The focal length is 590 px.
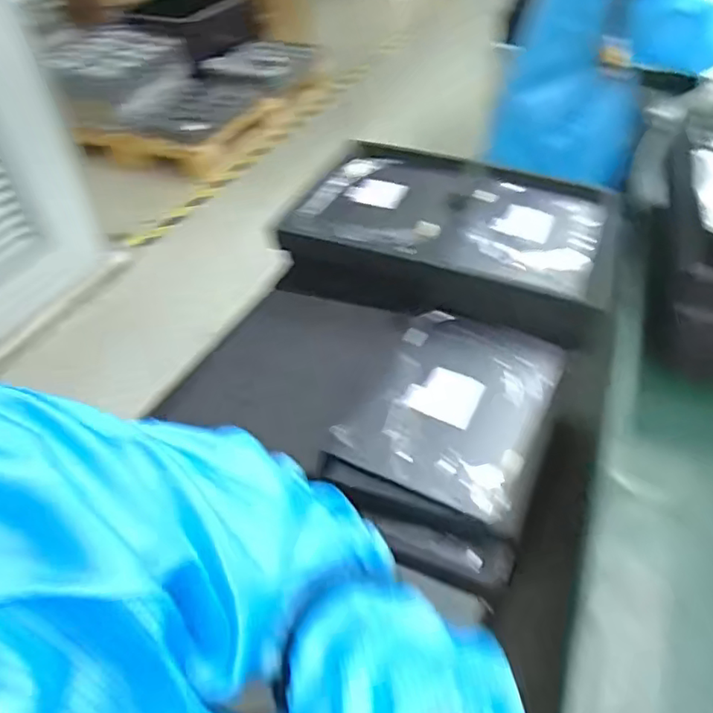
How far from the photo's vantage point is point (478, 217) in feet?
2.65

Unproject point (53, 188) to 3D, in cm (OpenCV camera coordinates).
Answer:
(-73.8, -41.2, 145.6)

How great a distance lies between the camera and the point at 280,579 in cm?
32.9

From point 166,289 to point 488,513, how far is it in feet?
4.78

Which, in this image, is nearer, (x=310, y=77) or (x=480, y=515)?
(x=480, y=515)

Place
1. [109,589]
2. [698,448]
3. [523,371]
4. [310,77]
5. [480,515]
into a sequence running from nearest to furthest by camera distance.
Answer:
[109,589]
[698,448]
[480,515]
[523,371]
[310,77]

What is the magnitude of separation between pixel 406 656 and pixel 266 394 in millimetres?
413

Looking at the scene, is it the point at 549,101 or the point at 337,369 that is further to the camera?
the point at 549,101

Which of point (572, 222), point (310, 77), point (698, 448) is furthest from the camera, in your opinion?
point (310, 77)

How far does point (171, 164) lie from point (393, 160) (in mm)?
1469

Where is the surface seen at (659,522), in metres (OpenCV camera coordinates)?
(0.242, 0.131, 0.468)

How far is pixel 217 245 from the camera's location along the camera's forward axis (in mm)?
1821

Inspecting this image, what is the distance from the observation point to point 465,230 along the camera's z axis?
0.78m

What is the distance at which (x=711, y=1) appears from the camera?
0.94 meters

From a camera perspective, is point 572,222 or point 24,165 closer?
point 572,222

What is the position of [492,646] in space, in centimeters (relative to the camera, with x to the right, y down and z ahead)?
(7.2, 15.2, 31.9)

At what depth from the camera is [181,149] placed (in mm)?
2120

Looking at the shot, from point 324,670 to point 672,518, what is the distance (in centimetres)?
31.4

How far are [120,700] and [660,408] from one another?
47.3 centimetres

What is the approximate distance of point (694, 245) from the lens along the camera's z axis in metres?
0.50

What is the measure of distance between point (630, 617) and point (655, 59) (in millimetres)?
1052

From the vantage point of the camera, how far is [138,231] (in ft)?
6.16

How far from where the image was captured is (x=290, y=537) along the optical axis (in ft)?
1.16
